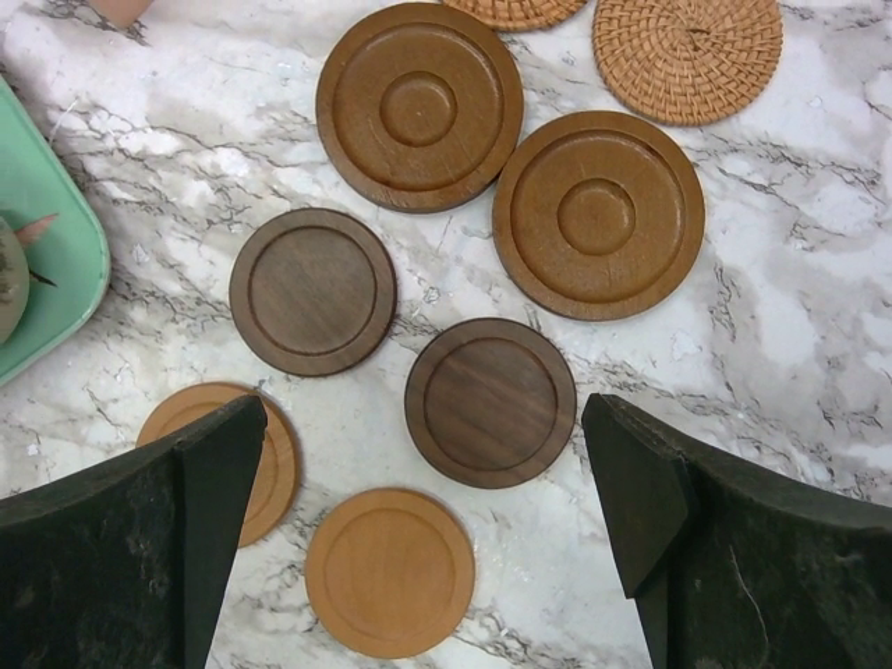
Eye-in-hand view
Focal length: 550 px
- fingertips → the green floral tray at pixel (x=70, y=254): 10.1 inches.
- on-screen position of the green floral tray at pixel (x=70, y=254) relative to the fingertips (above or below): Above.
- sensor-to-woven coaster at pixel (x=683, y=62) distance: 11.3 inches.
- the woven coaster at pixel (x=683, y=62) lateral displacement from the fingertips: 5.3 inches to the right.
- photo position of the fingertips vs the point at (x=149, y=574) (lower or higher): Higher.
